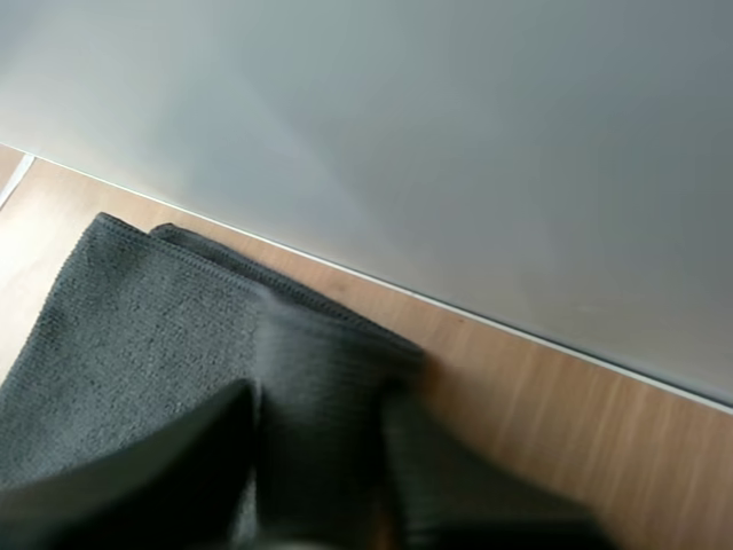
Identify the one closer to the camera: the towel at (150, 332) or the surface at (551, 410). Format: JSON Answer: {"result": "surface at (551, 410)"}
between the surface at (310, 298) and the surface at (510, 331) which is further from camera
Format: JSON Answer: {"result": "surface at (310, 298)"}
How far is the surface at (337, 314) from where the picture was taken? (in centimetres) Format: JSON Answer: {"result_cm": 15.0}
